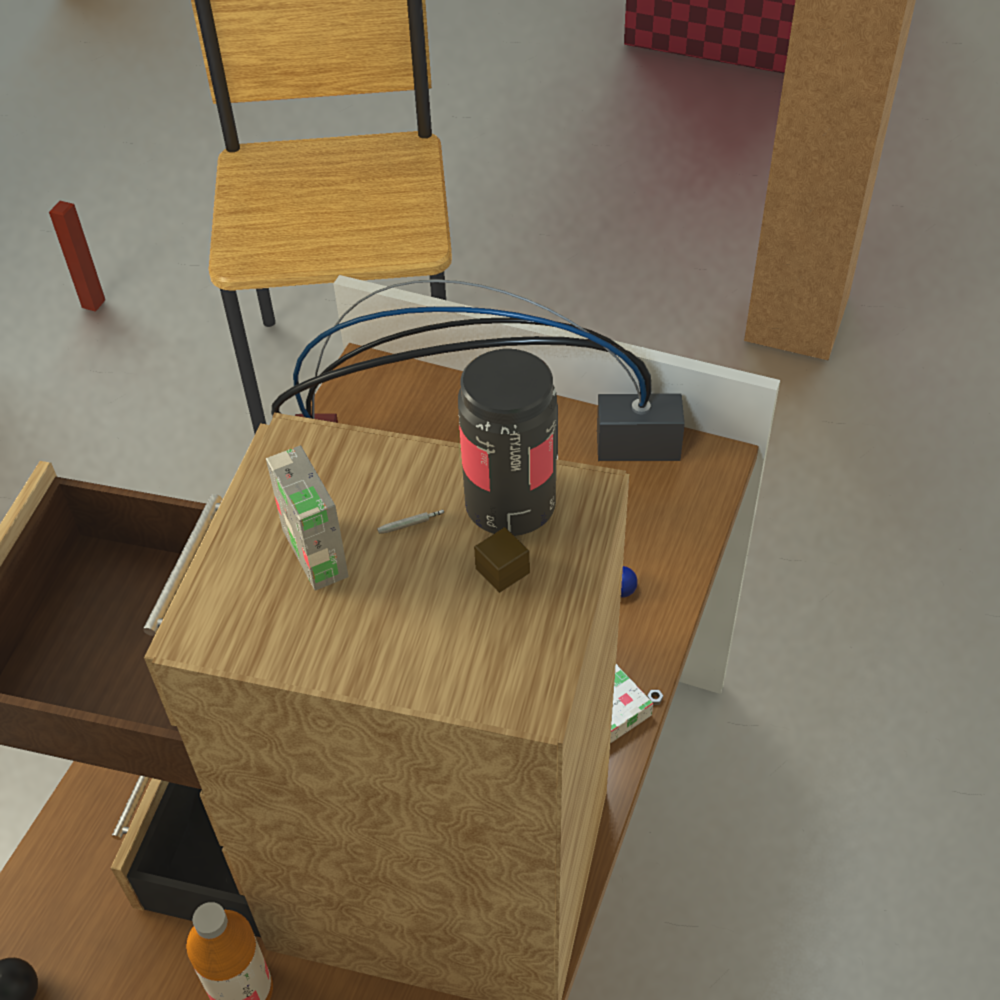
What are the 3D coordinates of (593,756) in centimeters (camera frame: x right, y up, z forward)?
(8.7, -23.9, 125.3)

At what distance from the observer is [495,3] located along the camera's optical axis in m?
3.872

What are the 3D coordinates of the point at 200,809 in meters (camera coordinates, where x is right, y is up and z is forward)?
(-0.339, -0.350, 1.522)

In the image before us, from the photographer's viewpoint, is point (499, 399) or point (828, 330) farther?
point (828, 330)

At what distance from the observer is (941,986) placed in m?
2.013

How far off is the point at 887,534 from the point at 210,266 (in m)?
1.361

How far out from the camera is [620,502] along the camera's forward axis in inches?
43.24

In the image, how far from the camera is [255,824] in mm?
1185

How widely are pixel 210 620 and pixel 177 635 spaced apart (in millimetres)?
27

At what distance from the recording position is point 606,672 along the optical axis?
1.236 meters

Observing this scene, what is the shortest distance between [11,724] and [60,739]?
45mm

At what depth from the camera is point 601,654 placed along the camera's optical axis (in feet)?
3.770

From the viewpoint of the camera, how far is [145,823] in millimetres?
1413

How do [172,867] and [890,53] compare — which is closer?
[172,867]

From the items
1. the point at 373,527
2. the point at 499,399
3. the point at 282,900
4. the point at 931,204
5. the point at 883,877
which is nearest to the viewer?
the point at 499,399

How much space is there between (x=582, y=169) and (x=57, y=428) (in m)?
1.419

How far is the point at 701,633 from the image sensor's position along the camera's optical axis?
7.359 ft
